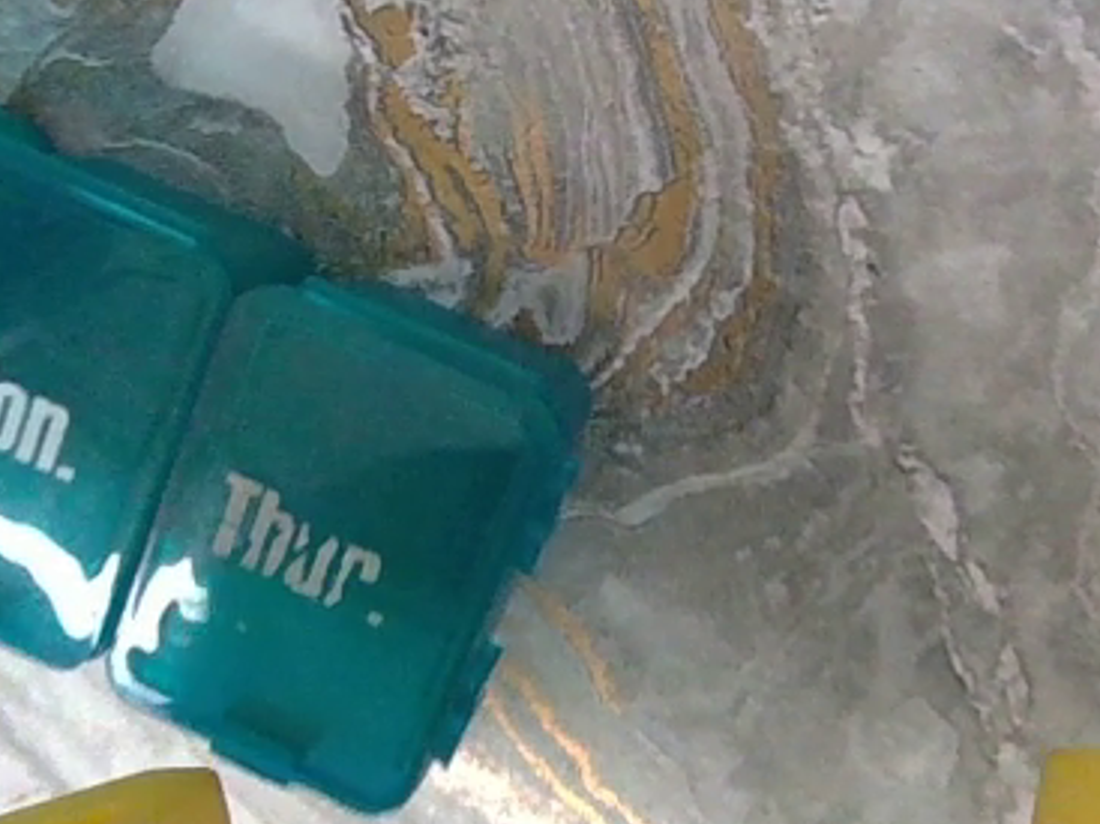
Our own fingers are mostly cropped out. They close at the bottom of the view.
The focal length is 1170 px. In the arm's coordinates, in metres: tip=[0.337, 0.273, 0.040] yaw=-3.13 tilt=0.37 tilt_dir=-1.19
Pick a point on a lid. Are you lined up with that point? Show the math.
Lid: pixel (379, 462)
Spot straight below the gripper: (662, 706)
Error right in the picture ≈ -0.020 m
Error up in the picture ≈ 0.028 m
Picture right, in the arm's axes = (cos(yaw), sin(yaw)) = (cos(-3.13), sin(-3.13)) = (-1.000, -0.012)
Picture up, in the arm's axes = (-sin(yaw), cos(yaw)) = (0.012, -1.000)
Move = error right · picture right + error up · picture up = -0.020 · (-1.000, -0.012) + 0.028 · (0.012, -1.000) = (0.020, -0.028) m
Target = tip + move = (0.337, 0.273) + (0.020, -0.028) = (0.357, 0.245) m
Length of the move = √(0.020² + (-0.028)²) = 0.034 m
Lined up (within 0.02 m)? 0.034 ≥ 0.02, so no
